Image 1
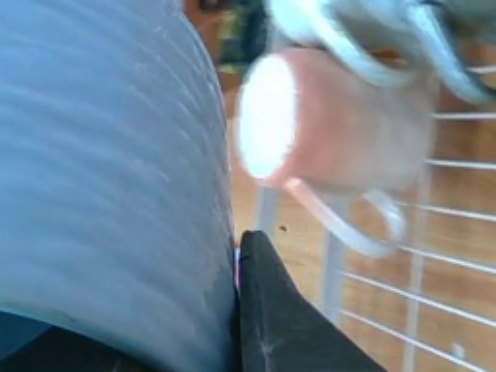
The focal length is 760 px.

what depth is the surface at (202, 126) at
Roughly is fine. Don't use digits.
Thirteen centimetres
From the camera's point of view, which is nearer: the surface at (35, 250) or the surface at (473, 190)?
The surface at (35, 250)
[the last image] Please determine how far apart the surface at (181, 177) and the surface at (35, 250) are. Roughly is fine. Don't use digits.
Three centimetres
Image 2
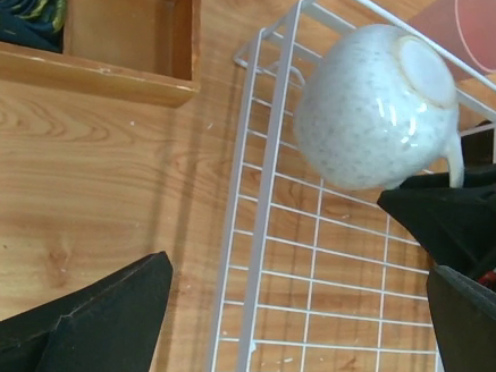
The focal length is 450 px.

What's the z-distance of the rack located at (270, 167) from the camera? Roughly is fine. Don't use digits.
Thirty centimetres
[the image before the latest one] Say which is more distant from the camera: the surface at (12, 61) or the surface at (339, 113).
The surface at (339, 113)
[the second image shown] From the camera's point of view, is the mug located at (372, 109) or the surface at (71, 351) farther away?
The mug located at (372, 109)
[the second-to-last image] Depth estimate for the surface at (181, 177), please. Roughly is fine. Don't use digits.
Eleven centimetres
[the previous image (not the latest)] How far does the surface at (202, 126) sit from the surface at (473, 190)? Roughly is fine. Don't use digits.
Thirty-eight centimetres
